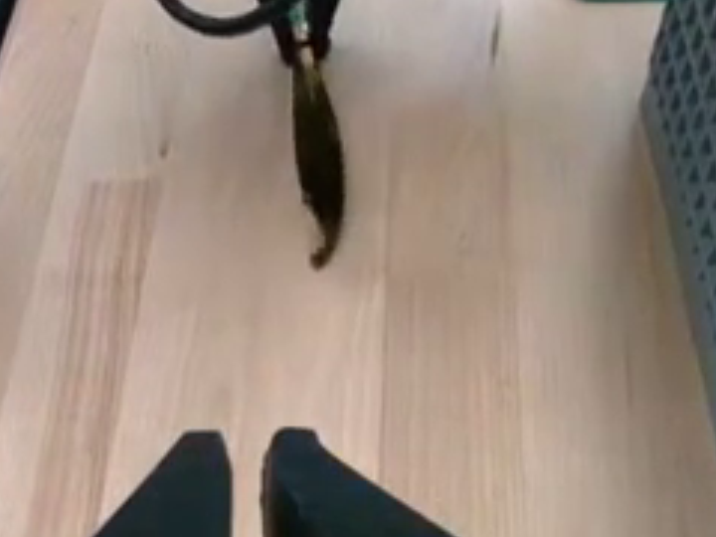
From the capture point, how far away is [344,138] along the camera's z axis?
42.2 centimetres

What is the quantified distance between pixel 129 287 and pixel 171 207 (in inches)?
1.66

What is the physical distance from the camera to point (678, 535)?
327 millimetres

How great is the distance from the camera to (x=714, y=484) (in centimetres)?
33.7

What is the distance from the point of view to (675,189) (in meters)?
0.382

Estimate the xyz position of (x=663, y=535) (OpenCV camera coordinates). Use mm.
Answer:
(93, 84, 327)

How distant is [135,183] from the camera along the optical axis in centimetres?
41.0

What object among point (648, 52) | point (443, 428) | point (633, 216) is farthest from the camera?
point (648, 52)

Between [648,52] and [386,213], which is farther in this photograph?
[648,52]

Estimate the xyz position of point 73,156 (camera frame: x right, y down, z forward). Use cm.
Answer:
(-12.6, -5.0, 42.0)

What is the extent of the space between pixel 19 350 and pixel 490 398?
17.6cm

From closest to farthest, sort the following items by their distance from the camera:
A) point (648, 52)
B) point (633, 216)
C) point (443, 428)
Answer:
point (443, 428) < point (633, 216) < point (648, 52)

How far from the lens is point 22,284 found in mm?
381

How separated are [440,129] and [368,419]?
137 mm

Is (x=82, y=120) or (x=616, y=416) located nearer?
(x=616, y=416)

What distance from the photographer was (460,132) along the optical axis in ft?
1.387

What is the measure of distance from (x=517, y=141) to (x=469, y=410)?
124mm

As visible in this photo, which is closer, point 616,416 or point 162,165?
point 616,416

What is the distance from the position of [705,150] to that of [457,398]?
0.115 meters

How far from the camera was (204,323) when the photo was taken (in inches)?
14.57

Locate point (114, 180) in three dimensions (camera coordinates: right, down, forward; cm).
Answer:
(-10.5, -3.8, 41.1)

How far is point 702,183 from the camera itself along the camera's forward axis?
35.5 centimetres

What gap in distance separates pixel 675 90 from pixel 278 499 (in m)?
0.323
